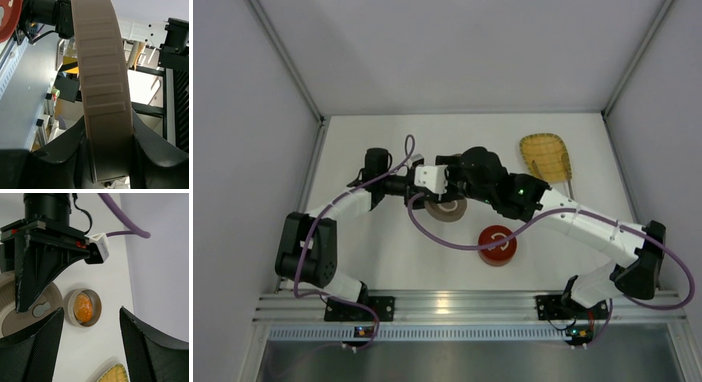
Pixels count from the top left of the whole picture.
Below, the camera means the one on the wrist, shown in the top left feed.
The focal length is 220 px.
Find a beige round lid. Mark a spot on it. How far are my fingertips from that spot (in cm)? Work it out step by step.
Where the fingertips would meet: pixel (110, 111), depth ~ 14.9 cm
Beige round lid: pixel (100, 77), depth ~ 8.9 cm
Forward = object depth - fingertip depth = 8.9 - 14.9 = -6.0 cm
Right of the fingertips ~ -0.4 cm
Down from the fingertips ~ -2.1 cm
Total distance = sqrt(forward**2 + right**2 + down**2) = sqrt((-6.0)**2 + (-0.4)**2 + (-2.1)**2) = 6.4 cm
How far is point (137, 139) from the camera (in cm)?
8.9
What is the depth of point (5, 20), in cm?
29.6
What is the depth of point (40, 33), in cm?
66.3
